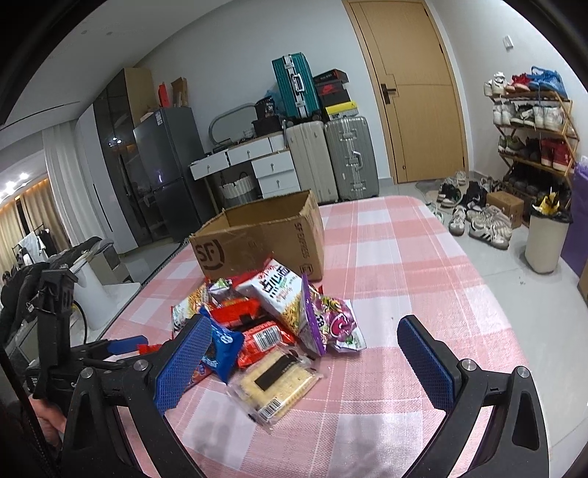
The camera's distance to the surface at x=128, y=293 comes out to 76.2 cm.
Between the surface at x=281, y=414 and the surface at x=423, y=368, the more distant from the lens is the surface at x=281, y=414.
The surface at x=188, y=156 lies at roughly 219.4 cm from the camera.
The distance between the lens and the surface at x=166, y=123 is 183.7 cm.
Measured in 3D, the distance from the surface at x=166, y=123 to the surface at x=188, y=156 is 50.8 cm.
